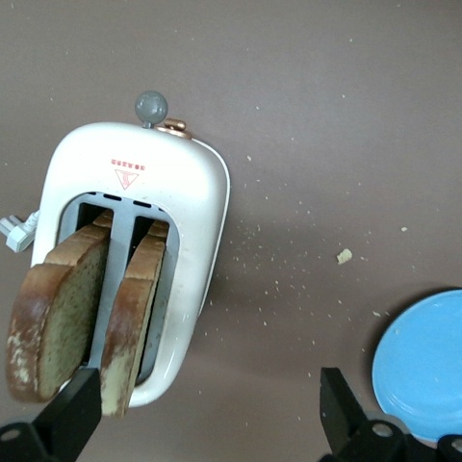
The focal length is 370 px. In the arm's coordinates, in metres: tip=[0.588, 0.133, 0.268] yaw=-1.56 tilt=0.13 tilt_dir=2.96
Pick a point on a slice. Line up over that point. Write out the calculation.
Slice: pixel (126, 334)
Where the gripper would land: (232, 238)
Error right in the image ≈ -0.050 m
Error up in the image ≈ 0.000 m
Image right, in the arm's axes = (cos(yaw), sin(yaw)) = (cos(-1.56), sin(-1.56)) = (0.011, -1.000)
Image up, in the arm's axes = (-sin(yaw), cos(yaw)) = (1.000, 0.011)
Move = error right × image right + error up × image up = -0.050 × (0.011, -1.000) + 0.000 × (1.000, 0.011) = (-0.001, 0.050) m
Goal = tip + move = (0.588, 0.133) + (-0.001, 0.050) = (0.587, 0.183) m
Distance to move = √((-0.001)² + 0.050²) = 0.050 m
Already lined up (within 0.02 m)? 0.050 ≥ 0.02, so no
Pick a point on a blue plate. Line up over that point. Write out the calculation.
Blue plate: pixel (457, 360)
Where the gripper would land: (232, 238)
Error right in the image ≈ 0.273 m
Error up in the image ≈ -0.157 m
Image right, in the arm's axes = (cos(yaw), sin(yaw)) = (cos(-1.56), sin(-1.56)) = (0.011, -1.000)
Image up, in the arm's axes = (-sin(yaw), cos(yaw)) = (1.000, 0.011)
Move = error right × image right + error up × image up = 0.273 × (0.011, -1.000) + (-0.157) × (1.000, 0.011) = (-0.154, -0.275) m
Goal = tip + move = (0.588, 0.133) + (-0.154, -0.275) = (0.434, -0.142) m
Distance to move = √((-0.154)² + (-0.275)²) = 0.315 m
Already lined up (within 0.02 m)? 0.315 ≥ 0.02, so no
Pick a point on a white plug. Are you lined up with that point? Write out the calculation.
White plug: pixel (21, 233)
Where the gripper would land: (232, 238)
Error right in the image ≈ -0.227 m
Error up in the image ≈ 0.016 m
Image right, in the arm's axes = (cos(yaw), sin(yaw)) = (cos(-1.56), sin(-1.56)) = (0.011, -1.000)
Image up, in the arm's axes = (-sin(yaw), cos(yaw)) = (1.000, 0.011)
Move = error right × image right + error up × image up = -0.227 × (0.011, -1.000) + 0.016 × (1.000, 0.011) = (0.014, 0.227) m
Goal = tip + move = (0.588, 0.133) + (0.014, 0.227) = (0.602, 0.360) m
Distance to move = √(0.014² + 0.227²) = 0.227 m
Lined up (within 0.02 m)? 0.227 ≥ 0.02, so no
